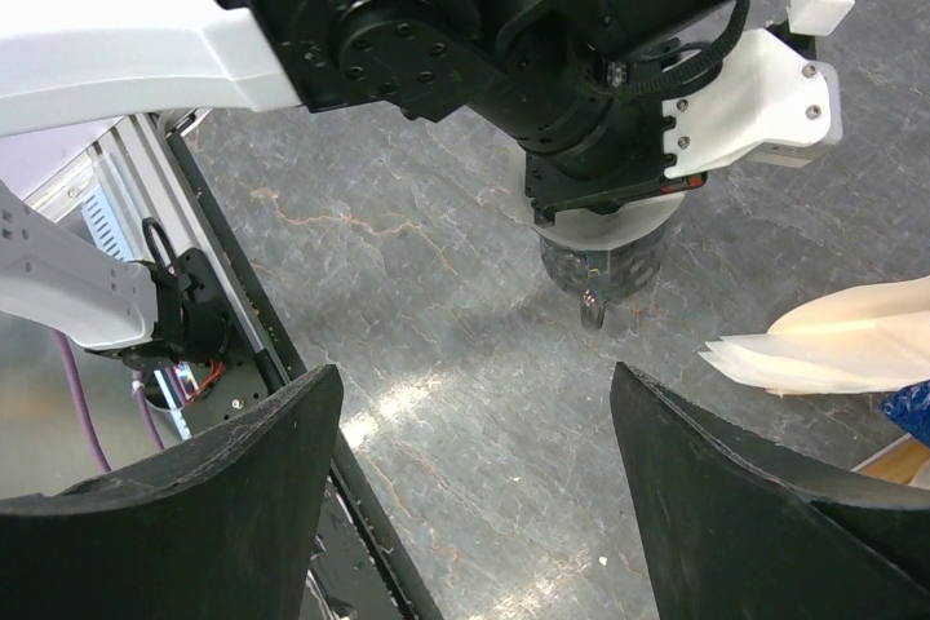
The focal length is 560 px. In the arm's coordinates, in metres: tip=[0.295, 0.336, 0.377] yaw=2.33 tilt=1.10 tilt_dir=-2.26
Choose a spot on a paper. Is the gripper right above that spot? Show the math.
Paper: pixel (859, 342)
Where the gripper would land: (574, 408)
Offset right in the image ≈ 0.206 m
Offset up in the image ≈ 0.040 m
Image right, in the arm's axes = (cos(yaw), sin(yaw)) = (cos(2.33), sin(2.33)) = (-0.688, 0.725)
Image up, in the arm's axes = (-sin(yaw), cos(yaw)) = (-0.725, -0.688)
Move = offset right × image right + offset up × image up = 0.206 × (-0.688, 0.725) + 0.040 × (-0.725, -0.688) = (-0.171, 0.122) m
New position = tip + move = (0.295, 0.336) + (-0.171, 0.122) = (0.124, 0.458) m
Distance to move = √((-0.171)² + 0.122²) = 0.210 m
Lined up (within 0.02 m)? 0.210 ≥ 0.02, so no
